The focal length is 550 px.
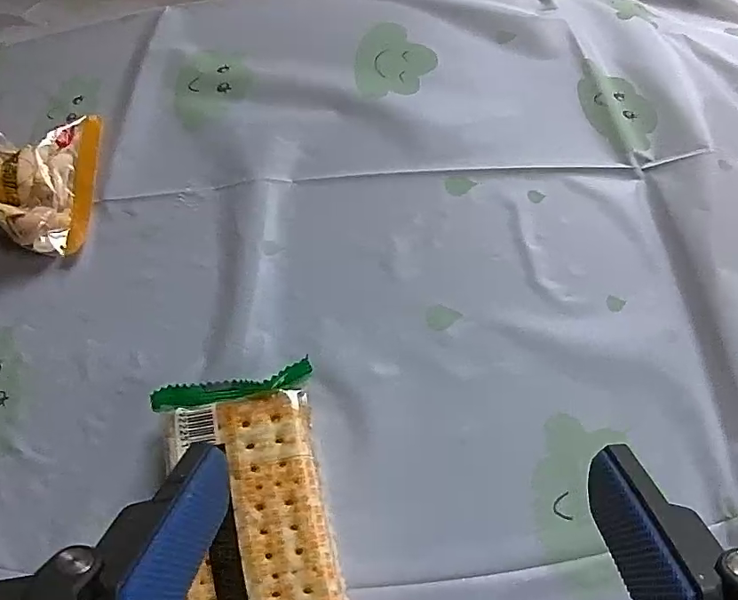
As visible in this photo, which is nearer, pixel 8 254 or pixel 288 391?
pixel 288 391

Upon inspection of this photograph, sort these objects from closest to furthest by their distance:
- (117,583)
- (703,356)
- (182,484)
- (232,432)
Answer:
(117,583) → (182,484) → (232,432) → (703,356)

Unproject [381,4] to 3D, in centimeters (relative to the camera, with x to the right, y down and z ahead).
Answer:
(0.5, -17.9, 29.7)

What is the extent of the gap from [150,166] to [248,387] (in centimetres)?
12.9

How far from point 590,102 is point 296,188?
0.155 meters

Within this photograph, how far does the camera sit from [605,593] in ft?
0.479

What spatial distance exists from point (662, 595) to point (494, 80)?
25.0 cm

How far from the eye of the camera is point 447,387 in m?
0.186

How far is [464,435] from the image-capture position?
0.177m

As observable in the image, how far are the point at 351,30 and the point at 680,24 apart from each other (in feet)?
0.744

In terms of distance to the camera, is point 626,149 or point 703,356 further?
point 626,149

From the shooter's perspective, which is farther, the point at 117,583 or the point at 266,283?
the point at 266,283

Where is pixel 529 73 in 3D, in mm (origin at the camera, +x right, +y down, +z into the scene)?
(84, -120, 262)

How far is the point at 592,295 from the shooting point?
0.658ft

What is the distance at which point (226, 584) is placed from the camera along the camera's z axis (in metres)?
0.139

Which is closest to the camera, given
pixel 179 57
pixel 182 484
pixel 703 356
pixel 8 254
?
pixel 182 484

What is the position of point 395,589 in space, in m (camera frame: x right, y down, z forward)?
(0.007, 0.090, 0.152)

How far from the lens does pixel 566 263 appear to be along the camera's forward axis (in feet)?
0.682

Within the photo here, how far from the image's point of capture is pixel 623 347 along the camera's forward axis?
0.190 m

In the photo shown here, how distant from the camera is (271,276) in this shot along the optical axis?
20.9cm

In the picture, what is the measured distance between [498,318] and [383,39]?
17.7cm

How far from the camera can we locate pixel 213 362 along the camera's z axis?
0.193 m

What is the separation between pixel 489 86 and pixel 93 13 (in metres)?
0.490
